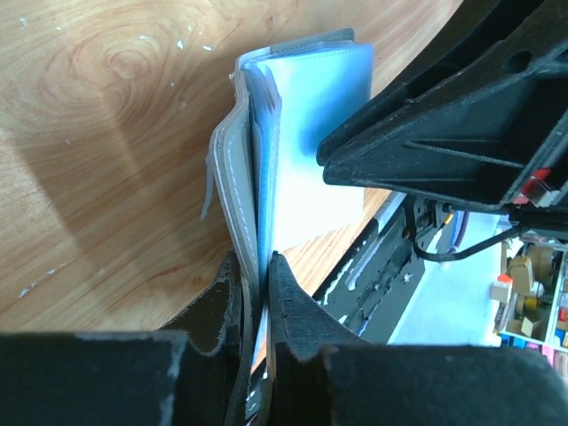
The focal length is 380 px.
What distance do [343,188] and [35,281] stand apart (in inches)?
5.83

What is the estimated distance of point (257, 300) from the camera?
0.321 feet

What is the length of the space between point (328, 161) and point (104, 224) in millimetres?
95

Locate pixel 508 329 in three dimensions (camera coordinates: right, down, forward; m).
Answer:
(2.210, 1.152, 3.881)

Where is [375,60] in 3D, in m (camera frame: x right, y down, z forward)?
(0.065, -0.110, 0.281)

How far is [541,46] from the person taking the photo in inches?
5.20

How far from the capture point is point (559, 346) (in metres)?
3.71

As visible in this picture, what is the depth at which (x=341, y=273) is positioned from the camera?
0.920ft

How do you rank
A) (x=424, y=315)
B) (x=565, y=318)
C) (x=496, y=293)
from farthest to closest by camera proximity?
(x=565, y=318)
(x=496, y=293)
(x=424, y=315)

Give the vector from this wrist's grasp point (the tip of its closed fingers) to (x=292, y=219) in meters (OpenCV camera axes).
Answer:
(0.015, -0.016, 0.047)

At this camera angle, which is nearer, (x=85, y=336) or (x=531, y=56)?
(x=85, y=336)

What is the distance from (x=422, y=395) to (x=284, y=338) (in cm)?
4.2

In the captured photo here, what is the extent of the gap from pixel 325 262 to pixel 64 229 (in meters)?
0.17

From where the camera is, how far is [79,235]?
12.7 centimetres

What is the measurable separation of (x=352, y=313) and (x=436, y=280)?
206 mm

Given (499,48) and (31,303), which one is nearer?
(31,303)

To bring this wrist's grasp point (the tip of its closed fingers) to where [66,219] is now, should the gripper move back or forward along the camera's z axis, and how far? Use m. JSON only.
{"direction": "back", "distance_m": 0.026}

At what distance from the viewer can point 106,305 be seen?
0.451ft

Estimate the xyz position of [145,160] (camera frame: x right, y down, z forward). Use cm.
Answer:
(-5.3, -2.0, 14.4)

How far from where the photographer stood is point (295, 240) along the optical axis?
0.663 feet

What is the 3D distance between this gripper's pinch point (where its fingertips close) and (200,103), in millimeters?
71

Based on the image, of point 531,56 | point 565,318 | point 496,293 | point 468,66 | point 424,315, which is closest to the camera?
point 531,56

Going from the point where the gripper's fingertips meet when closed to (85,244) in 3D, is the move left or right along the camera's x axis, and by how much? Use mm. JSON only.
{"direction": "left", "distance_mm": 58}

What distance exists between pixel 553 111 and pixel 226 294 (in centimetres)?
13.8

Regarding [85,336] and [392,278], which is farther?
[392,278]

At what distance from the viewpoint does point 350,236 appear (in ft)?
0.93

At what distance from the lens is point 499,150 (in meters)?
0.17
